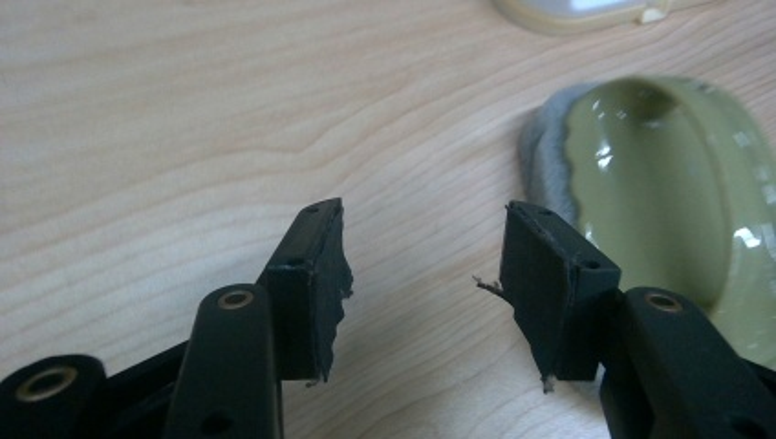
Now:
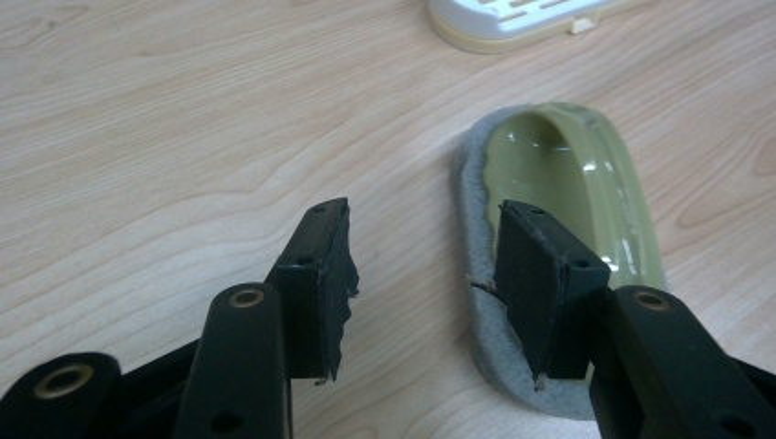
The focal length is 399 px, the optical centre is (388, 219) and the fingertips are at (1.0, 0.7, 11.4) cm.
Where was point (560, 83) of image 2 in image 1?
[631, 69]
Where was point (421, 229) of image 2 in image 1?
[487, 205]
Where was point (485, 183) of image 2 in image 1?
[568, 157]
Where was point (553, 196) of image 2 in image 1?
[648, 174]
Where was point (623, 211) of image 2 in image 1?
[763, 193]
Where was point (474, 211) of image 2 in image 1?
[555, 185]
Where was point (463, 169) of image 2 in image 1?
[540, 141]
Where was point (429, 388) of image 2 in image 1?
[497, 381]
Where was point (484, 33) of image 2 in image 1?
[553, 10]
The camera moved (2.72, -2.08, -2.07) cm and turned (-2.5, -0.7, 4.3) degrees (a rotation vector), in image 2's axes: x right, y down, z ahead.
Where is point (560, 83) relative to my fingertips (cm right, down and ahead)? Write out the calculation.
Match in image 1: (631, 69)
Lens distortion: small
Without the rotation = (631, 69) rotated by (2.5, 0.7, -4.3) degrees = (629, 29)
Parallax in x = 629 - 560 = 69 px
Pixels from centre = 629 - 388 = 241 px
Depth = (focal length * move right - pixels from centre * move ahead) / parallax = (399 * 2.72 - 241 * (-2.07)) / 69 = (1085.28 - (-498.87)) / 69 = 1584.15 / 69 = 23.0 cm
Right of the camera: about 10.0 cm
Down from the camera: about -8.0 cm
From the fingertips = (right, down, depth) - fingertips = (10.0, -8.0, 23.0) - (1.0, 0.7, 11.4) = (9.0, -8.7, 11.6) cm
Would the fingertips close on that exact spot? no
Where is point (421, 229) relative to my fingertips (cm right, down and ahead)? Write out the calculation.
Match in image 1: (487, 205)
Lens distortion: small
Without the rotation = (487, 205) rotated by (2.5, 0.7, -4.3) degrees = (490, 180)
Parallax in x = 490 - 421 = 69 px
Pixels from centre = 490 - 388 = 102 px
Depth = (focal length * move right - pixels from centre * move ahead) / parallax = (399 * 2.72 - 102 * (-2.07)) / 69 = (1085.28 - (-211.14)) / 69 = 1296.42 / 69 = 18.8 cm
Right of the camera = (x - centre x) * depth / focal length = (421 - 388) * 18.8 / 399 = 1.6 cm
Down from the camera = (y - centre y) * depth / focal length = (229 - 219) * 18.8 / 399 = 0.5 cm
From the fingertips = (right, down, depth) - fingertips = (1.6, 0.5, 18.8) - (1.0, 0.7, 11.4) = (0.6, -0.2, 7.4) cm
Would the fingertips close on that exact spot? no
